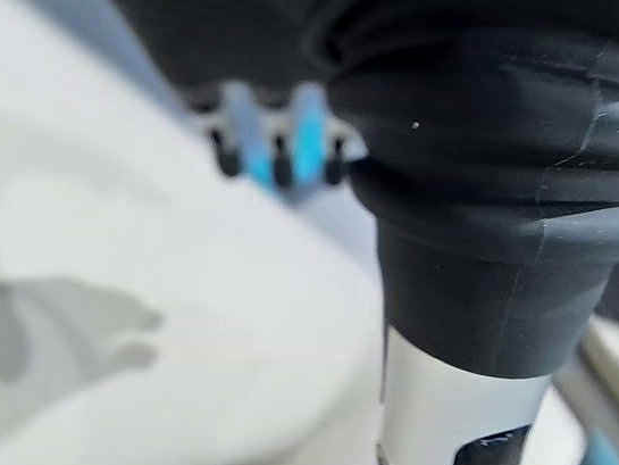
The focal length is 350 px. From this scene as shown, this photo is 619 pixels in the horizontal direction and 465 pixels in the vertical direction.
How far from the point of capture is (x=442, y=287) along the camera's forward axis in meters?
0.08

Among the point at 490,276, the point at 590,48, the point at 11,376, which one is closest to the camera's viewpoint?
the point at 590,48

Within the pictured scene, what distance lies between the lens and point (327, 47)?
0.226 ft

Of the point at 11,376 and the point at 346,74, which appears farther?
the point at 11,376

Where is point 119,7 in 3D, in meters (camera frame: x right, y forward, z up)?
(-0.035, 0.070, 0.042)

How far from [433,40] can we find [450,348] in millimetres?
65

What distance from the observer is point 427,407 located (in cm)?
9.0

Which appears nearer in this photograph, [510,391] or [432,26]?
[432,26]

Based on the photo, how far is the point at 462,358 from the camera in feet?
0.27

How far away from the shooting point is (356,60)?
66mm

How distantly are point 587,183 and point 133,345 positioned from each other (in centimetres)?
26.1

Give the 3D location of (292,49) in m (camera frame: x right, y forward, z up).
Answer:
(-0.004, 0.078, 0.039)

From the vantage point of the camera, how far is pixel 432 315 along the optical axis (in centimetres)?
8.1

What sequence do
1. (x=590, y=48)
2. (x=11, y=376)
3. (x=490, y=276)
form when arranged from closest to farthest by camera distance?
(x=590, y=48), (x=490, y=276), (x=11, y=376)

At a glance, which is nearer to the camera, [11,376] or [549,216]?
[549,216]

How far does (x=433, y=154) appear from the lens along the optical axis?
0.204 ft

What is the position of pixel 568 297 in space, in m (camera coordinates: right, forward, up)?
(0.054, 0.072, -0.014)

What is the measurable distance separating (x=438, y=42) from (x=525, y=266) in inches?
1.72

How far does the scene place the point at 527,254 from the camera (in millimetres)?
63

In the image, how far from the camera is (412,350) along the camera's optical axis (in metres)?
0.09

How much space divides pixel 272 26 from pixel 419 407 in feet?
0.31
